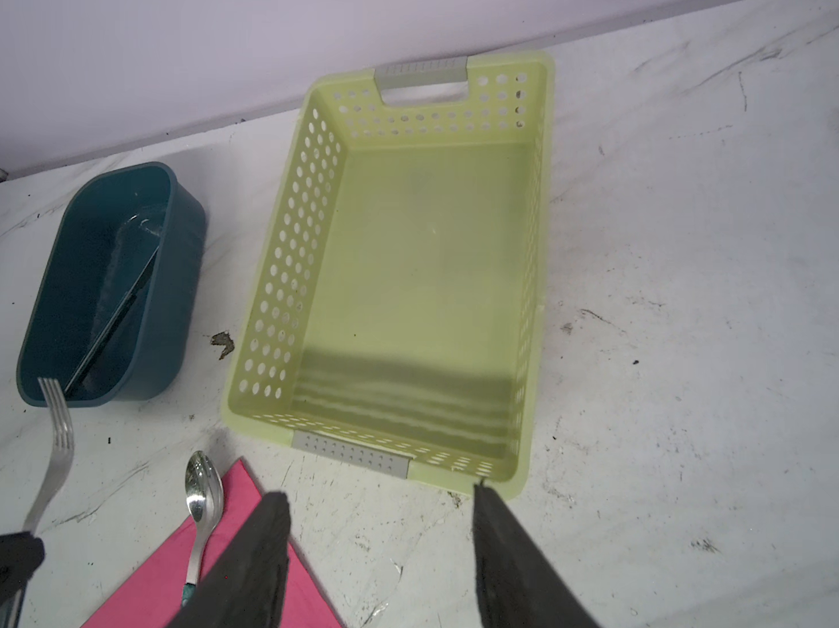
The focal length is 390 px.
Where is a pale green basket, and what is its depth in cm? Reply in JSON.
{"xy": [386, 360], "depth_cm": 33.6}
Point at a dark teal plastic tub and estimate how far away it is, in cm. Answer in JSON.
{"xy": [130, 212], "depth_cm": 49.7}
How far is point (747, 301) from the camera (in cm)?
27.0
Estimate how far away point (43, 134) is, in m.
0.59
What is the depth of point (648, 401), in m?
0.27
